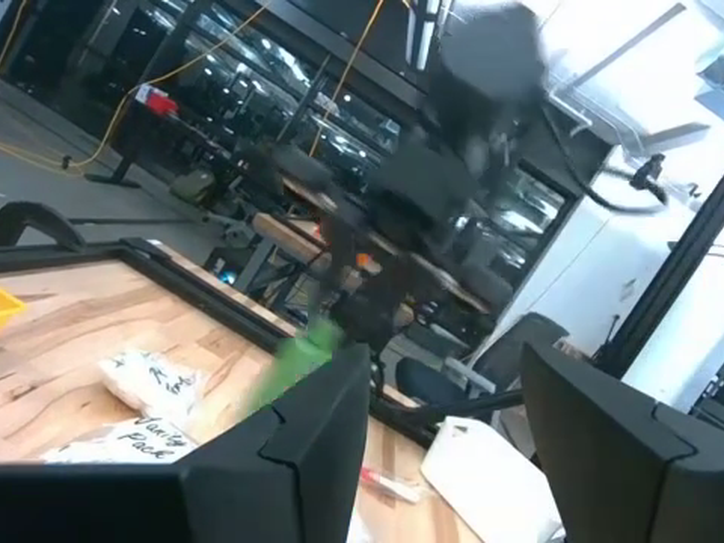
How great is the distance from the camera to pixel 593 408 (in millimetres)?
70

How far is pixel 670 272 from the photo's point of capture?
27.72 inches

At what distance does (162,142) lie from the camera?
14.069ft

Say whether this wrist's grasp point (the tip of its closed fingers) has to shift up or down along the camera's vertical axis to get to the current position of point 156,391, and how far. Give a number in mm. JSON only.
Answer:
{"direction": "down", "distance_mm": 86}

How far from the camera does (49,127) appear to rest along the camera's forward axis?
4.242 m

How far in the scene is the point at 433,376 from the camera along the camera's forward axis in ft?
7.938

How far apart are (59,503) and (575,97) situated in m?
4.821

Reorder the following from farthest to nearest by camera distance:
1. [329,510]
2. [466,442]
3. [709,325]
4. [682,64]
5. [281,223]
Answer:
1. [709,325]
2. [682,64]
3. [281,223]
4. [466,442]
5. [329,510]

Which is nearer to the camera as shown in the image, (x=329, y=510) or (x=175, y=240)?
(x=329, y=510)

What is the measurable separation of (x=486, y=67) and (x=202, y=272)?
723 mm

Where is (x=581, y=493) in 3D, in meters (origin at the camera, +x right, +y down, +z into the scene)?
(0.035, 0.036, 0.075)

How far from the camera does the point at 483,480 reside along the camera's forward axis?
0.606 m

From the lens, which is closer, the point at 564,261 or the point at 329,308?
the point at 329,308

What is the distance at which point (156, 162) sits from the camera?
4297 millimetres

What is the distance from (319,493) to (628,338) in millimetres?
776

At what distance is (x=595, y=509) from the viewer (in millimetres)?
71

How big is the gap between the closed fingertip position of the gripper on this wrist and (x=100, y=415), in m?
0.412

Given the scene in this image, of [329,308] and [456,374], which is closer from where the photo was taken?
[329,308]

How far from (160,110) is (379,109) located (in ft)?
5.831

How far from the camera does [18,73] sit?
435.2 centimetres

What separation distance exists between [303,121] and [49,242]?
12.499 feet

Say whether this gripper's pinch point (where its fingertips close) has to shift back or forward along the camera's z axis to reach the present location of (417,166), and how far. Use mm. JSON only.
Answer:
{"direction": "forward", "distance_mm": 187}

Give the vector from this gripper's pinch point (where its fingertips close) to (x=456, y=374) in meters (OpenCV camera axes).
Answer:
(0.434, 0.476, 2.203)

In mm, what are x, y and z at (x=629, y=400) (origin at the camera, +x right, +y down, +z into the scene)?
(41, 20, 71)

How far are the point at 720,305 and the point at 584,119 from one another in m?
1.985

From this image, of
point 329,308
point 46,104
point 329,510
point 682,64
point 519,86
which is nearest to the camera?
point 329,510

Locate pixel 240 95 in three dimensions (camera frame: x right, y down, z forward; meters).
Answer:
(-1.018, -1.489, 4.260)
